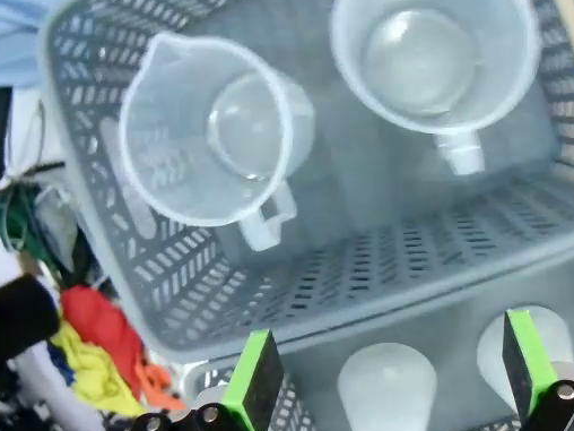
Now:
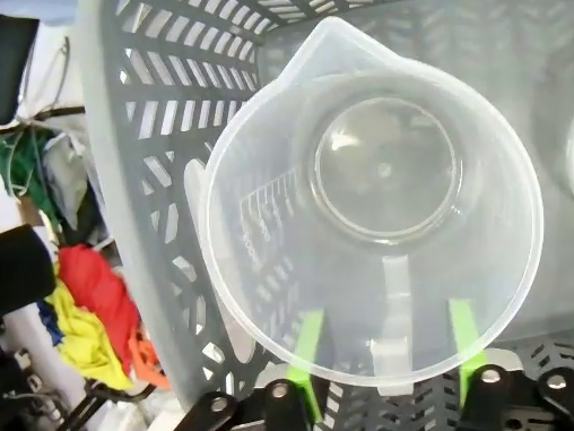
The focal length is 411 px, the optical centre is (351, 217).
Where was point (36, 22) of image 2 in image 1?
[10, 89]
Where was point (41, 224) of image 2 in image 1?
[41, 273]
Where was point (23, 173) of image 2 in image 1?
[18, 228]
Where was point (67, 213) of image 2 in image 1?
[63, 258]
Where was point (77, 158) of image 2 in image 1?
[65, 206]
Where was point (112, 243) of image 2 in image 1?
[107, 280]
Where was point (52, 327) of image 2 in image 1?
[63, 366]
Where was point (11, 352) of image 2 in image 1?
[30, 405]
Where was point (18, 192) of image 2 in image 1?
[16, 245]
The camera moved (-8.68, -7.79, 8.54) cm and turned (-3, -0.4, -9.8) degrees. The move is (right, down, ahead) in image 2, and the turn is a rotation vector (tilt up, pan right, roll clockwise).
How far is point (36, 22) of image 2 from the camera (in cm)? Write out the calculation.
Same point in image 1: (10, 89)
Lens distortion: too large to triangulate
Depth by eye ~ 75.7 cm
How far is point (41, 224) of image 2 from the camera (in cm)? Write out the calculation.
Same point in image 1: (41, 273)
Lens distortion: too large to triangulate
Depth by eye ~ 115.1 cm
